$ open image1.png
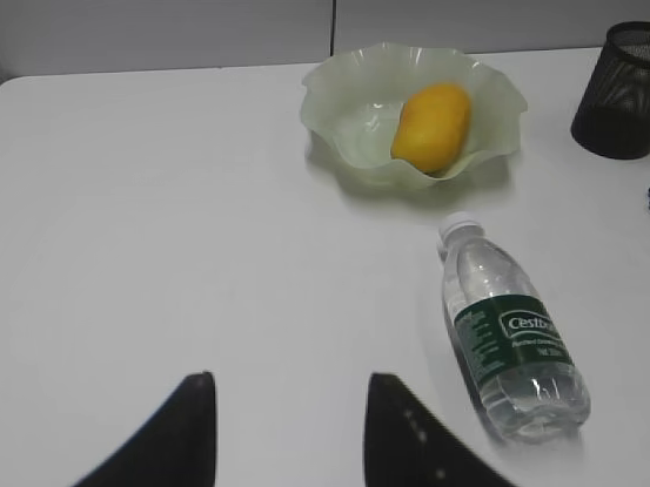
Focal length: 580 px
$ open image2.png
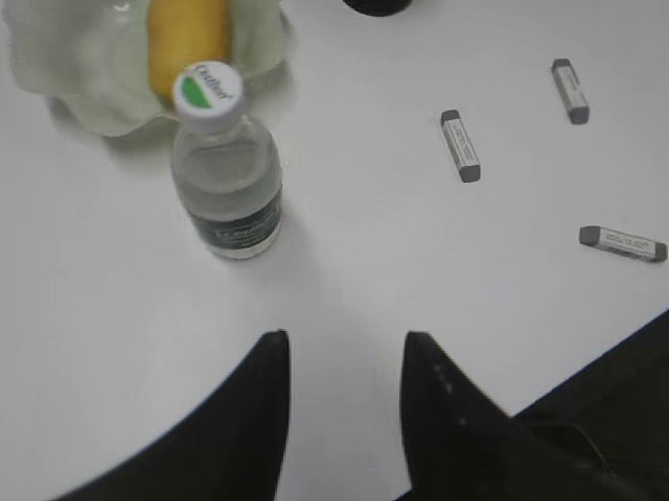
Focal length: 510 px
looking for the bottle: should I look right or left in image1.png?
Right.

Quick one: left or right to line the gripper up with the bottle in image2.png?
Left.

